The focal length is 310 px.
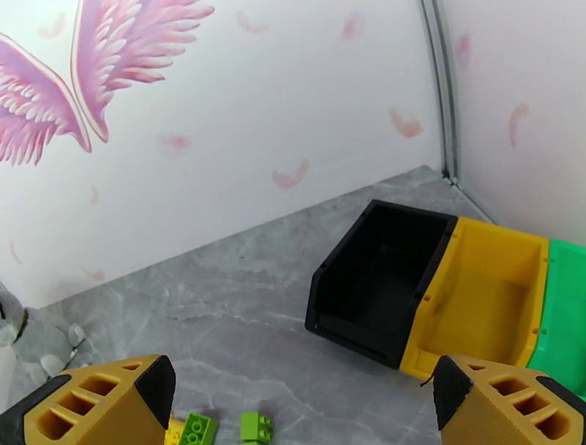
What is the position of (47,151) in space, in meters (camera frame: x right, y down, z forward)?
(-0.471, -0.137, 0.406)

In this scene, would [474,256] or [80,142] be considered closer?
[474,256]

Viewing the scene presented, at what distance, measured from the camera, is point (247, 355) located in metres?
0.362

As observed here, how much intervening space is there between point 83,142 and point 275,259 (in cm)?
40.0

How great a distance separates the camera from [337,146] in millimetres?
514

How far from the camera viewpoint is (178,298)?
478mm

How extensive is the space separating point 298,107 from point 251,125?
0.079 metres

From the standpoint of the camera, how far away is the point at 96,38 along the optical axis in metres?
0.331

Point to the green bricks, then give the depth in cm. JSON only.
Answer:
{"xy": [257, 427], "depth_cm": 25.3}

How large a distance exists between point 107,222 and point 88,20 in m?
0.385

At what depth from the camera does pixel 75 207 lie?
48.0 cm

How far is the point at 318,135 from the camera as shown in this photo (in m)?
0.498

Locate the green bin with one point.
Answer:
[565, 307]

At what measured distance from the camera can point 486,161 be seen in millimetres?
441

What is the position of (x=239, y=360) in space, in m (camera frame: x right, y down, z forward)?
(-0.077, 0.171, 0.358)

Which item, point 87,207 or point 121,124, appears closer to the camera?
point 121,124

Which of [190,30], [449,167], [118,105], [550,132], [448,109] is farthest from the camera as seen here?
[449,167]

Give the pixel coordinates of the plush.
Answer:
[9,329]

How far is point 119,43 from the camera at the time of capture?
13.76 inches

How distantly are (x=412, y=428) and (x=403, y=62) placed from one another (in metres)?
0.519
